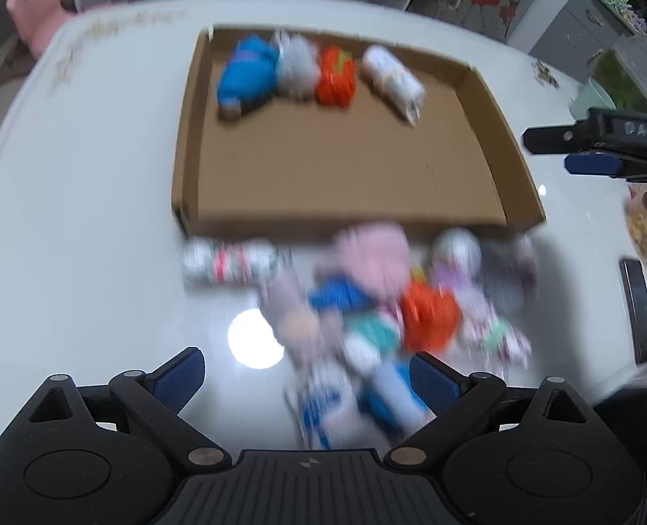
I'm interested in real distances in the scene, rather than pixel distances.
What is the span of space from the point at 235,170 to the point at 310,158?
6.6 cm

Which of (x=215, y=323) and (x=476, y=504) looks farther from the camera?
(x=215, y=323)

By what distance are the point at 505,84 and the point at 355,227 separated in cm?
41.4

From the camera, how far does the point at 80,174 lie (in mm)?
245

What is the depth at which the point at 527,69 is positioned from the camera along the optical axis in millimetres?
483

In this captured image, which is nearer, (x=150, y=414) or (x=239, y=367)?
(x=150, y=414)

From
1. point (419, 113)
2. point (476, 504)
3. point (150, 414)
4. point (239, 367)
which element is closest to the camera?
point (476, 504)

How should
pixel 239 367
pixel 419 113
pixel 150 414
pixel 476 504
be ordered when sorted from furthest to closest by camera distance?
1. pixel 419 113
2. pixel 239 367
3. pixel 150 414
4. pixel 476 504

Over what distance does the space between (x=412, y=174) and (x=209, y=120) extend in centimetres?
19.4

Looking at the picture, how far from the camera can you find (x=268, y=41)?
29.9 cm

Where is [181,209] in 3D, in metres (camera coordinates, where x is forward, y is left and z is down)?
(0.208, 0.092, -0.036)

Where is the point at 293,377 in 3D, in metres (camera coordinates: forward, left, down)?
(0.233, 0.021, 0.081)

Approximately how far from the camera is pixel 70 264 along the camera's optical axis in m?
0.220

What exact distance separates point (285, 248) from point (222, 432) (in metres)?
0.145

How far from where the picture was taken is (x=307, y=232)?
252 millimetres

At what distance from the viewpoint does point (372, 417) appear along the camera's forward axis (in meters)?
0.221

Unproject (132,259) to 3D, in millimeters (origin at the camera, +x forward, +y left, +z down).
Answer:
(234, 145, -4)

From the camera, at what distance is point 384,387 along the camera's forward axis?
21.4 centimetres

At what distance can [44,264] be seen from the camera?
0.703 feet

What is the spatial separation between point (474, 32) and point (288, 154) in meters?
1.485

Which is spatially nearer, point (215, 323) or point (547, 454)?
point (547, 454)

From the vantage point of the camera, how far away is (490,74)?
0.431 m

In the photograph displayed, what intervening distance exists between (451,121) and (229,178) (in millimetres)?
257
